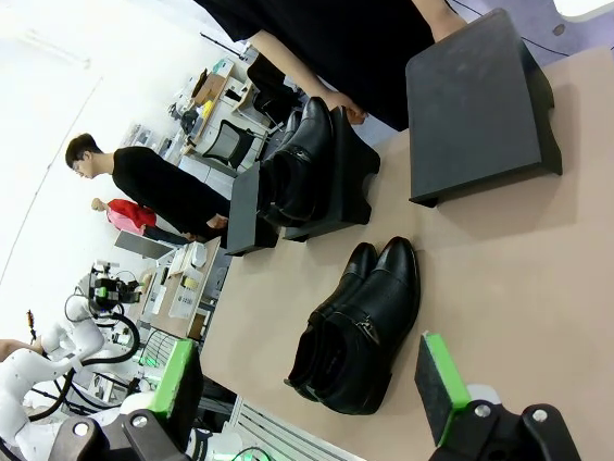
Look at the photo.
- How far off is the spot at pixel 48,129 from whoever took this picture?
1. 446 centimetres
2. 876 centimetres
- 1
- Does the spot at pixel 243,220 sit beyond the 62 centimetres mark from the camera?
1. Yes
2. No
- 1
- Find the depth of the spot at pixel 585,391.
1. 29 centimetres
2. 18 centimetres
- 1
